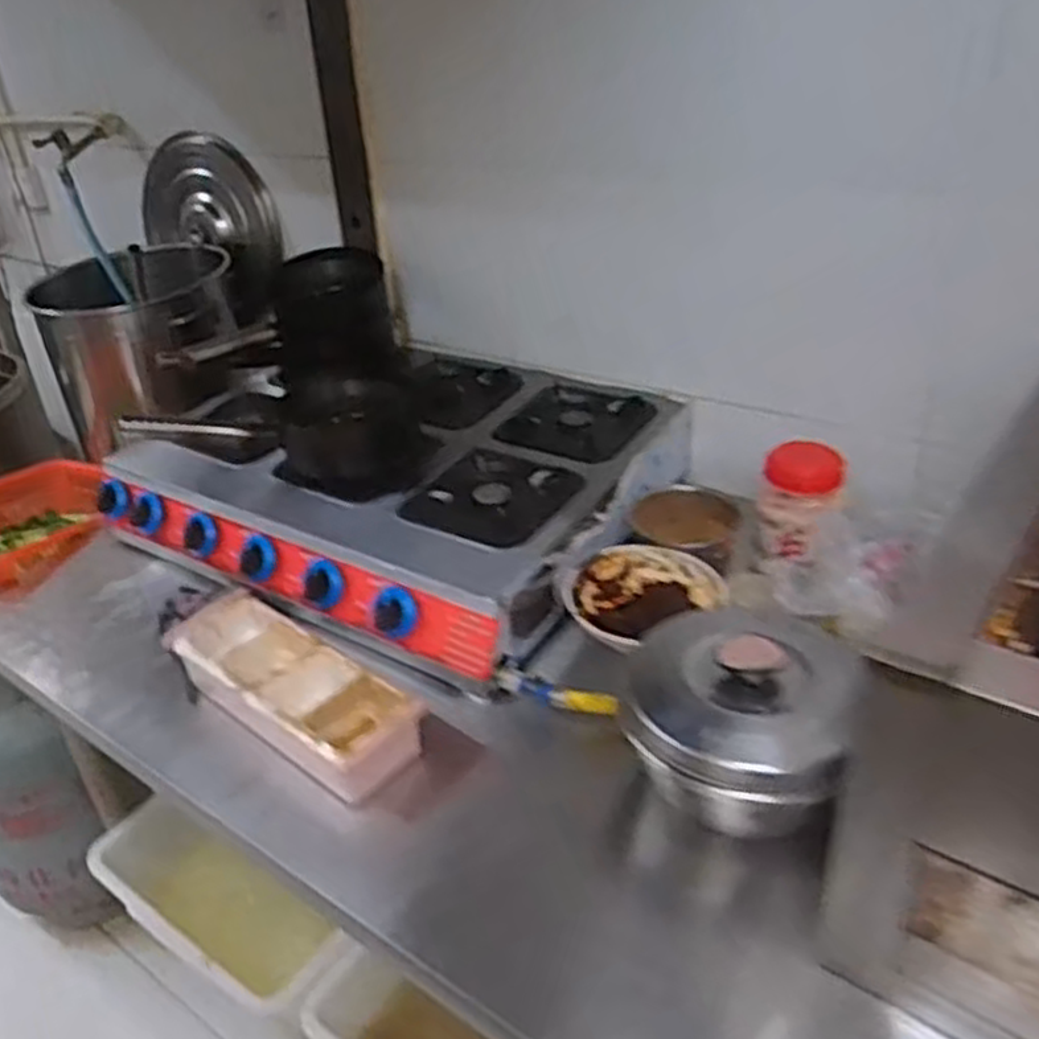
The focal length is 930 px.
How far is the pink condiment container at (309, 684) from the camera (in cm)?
104.9
